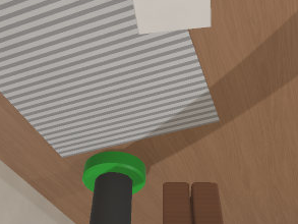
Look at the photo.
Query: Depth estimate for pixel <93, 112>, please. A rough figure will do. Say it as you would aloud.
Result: forty-one centimetres
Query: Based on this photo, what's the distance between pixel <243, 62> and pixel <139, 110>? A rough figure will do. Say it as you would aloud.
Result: thirteen centimetres
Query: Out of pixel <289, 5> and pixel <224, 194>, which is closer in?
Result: pixel <289, 5>
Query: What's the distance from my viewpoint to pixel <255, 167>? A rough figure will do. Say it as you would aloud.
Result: fifty centimetres
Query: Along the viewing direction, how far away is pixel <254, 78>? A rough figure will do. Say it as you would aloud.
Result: thirty-seven centimetres
